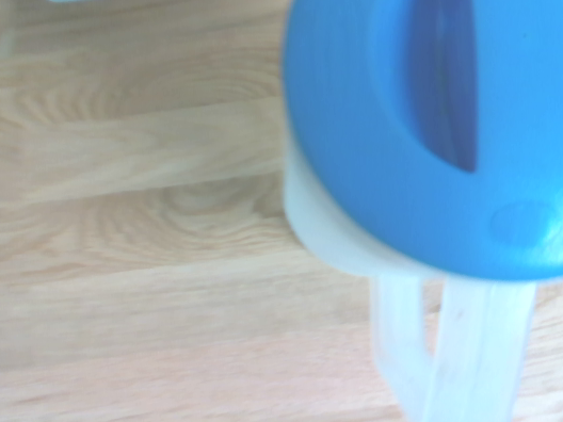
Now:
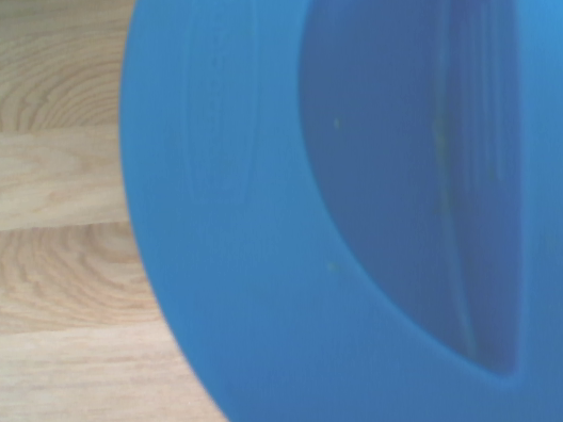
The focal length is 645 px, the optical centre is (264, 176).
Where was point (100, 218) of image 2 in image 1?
[175, 182]
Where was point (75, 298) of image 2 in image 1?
[158, 244]
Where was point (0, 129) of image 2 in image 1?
[93, 117]
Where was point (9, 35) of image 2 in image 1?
[95, 43]
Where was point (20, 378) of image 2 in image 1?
[120, 306]
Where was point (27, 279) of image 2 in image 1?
[120, 231]
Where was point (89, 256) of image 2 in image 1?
[167, 211]
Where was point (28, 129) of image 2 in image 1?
[115, 116]
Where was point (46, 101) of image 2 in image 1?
[127, 94]
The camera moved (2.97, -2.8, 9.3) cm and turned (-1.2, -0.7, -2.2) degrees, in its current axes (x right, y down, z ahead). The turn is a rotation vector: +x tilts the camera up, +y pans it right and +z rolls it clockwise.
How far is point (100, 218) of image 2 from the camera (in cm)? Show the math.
Match in image 1: (175, 182)
Lens distortion: small
Corrected for the turn = (175, 182) rotated by (1.2, 0.7, 2.2) degrees = (183, 165)
Shift in x = 183 − 100 = 83 px
Pixels from centre = 183 − 264 = -81 px
Depth = (focal length × move right − pixels from centre × move ahead) / shift = (645 × 2.97 − (-81) × 9.3) / 83 = (1915.65 − (-753.3)) / 83 = 2668.95 / 83 = 32.2 cm
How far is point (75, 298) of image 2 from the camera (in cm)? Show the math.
Match in image 1: (158, 244)
Lens distortion: small
Corrected for the turn = (158, 244) rotated by (1.2, 0.7, 2.2) degrees = (164, 226)
Shift in x = 164 − 75 = 89 px
Pixels from centre = 164 − 264 = -100 px
Depth = (focal length × move right − pixels from centre × move ahead) / shift = (645 × 2.97 − (-100) × 9.3) / 89 = (1915.65 − (-930)) / 89 = 2845.65 / 89 = 32.0 cm
